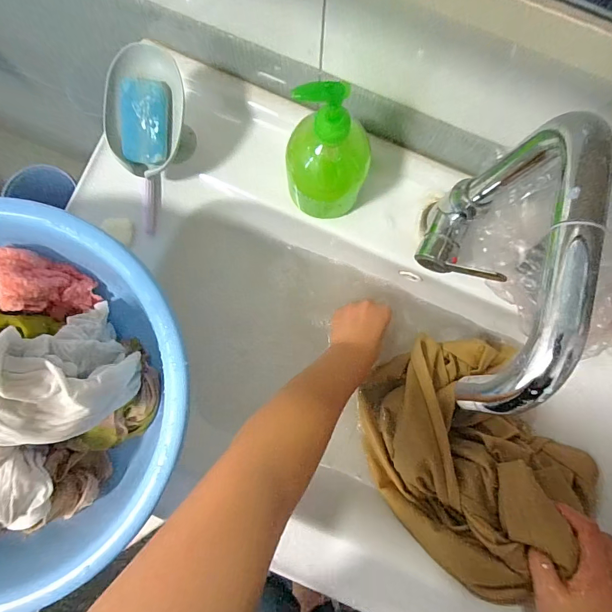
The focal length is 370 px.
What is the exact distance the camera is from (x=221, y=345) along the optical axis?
47.7 cm

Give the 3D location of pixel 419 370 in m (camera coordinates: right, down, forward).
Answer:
(0.138, 0.079, 0.448)

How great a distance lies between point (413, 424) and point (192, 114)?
436 mm

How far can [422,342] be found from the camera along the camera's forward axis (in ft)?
1.54

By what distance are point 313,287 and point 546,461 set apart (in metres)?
0.33

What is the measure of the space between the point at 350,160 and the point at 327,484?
36.6 centimetres

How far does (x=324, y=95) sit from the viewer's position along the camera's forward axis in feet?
0.89

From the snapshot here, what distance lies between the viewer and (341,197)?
0.38 meters

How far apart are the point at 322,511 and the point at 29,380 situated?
322mm

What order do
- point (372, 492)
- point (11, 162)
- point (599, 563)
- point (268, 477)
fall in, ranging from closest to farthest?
point (268, 477) < point (599, 563) < point (372, 492) < point (11, 162)

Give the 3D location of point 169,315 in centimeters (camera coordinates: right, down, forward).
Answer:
(-12.0, 0.8, 32.5)

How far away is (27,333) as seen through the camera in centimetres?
34.3

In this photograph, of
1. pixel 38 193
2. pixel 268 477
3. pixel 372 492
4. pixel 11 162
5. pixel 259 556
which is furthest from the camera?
pixel 11 162

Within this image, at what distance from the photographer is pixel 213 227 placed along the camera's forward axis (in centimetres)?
46.1

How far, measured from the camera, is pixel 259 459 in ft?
0.84

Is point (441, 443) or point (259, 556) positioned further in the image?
point (441, 443)

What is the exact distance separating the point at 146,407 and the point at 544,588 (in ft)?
1.36

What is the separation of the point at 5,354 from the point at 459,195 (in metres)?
0.39

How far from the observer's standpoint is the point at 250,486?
239 millimetres

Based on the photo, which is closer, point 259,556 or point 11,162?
point 259,556

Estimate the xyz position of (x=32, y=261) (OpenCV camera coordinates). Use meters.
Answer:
(-0.260, -0.042, 0.351)

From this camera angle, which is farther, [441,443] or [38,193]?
[38,193]

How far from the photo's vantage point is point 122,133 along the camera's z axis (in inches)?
14.59
